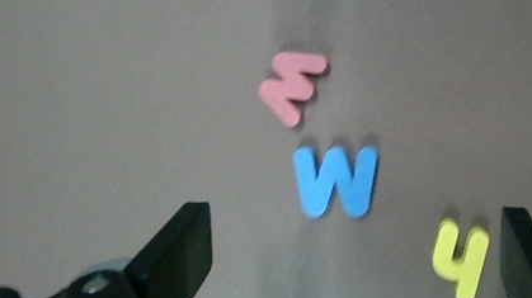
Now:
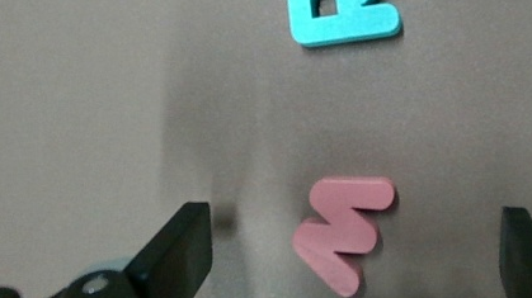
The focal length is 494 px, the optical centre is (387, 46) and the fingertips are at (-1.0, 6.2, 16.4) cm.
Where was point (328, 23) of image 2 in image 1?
out of view
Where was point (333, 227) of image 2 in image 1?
[286, 84]
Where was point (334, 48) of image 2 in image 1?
out of view
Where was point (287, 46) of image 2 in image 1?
out of view
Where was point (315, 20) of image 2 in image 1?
out of view
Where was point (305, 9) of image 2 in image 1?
out of view
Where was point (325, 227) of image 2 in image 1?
[281, 83]
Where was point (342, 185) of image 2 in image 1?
[293, 58]
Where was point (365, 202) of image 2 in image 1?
[307, 68]
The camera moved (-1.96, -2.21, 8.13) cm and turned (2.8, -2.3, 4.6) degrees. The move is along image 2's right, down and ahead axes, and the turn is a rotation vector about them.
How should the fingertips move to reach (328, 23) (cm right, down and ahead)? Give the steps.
In image 1: out of view, so can't triangulate
Depth: about 15.2 cm
Right of the camera = (x - centre x) * depth / focal length = (328 - 387) * 15.2 / 494 = -1.8 cm
Down from the camera = (y - centre y) * depth / focal length = (23 - 46) * 15.2 / 494 = -0.7 cm
From the fingertips = (right, down, depth) - fingertips = (-1.8, -0.7, 15.2) - (-1.0, 6.2, 16.4) = (-0.8, -6.9, -1.2) cm
Between the fingers? no
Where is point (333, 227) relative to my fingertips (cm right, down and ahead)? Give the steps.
In image 1: (286, 84)
Lens distortion: small
With the camera's turn undone = (286, 84) rotated by (-2.8, 2.3, -4.6) degrees = (310, 115)
Disparity in y = 115 - 227 = -112 px
Pixels from centre = 115 - 46 = 69 px
Depth = (focal length * move down - pixels from centre * move ahead) / disparity = (494 * (-2.21) - 69 * 8.13) / (-112) = (-1091.74 - 560.97) / (-112) = -1652.71 / (-112) = 14.8 cm
Right of the camera = (x - centre x) * depth / focal length = (333 - 387) * 14.8 / 494 = -1.6 cm
Down from the camera = (y - centre y) * depth / focal length = (227 - 46) * 14.8 / 494 = 5.4 cm
From the fingertips = (right, down, depth) - fingertips = (-1.6, 5.4, 14.8) - (-1.0, 6.2, 16.4) = (-0.6, -0.8, -1.6) cm
Between the fingers? yes
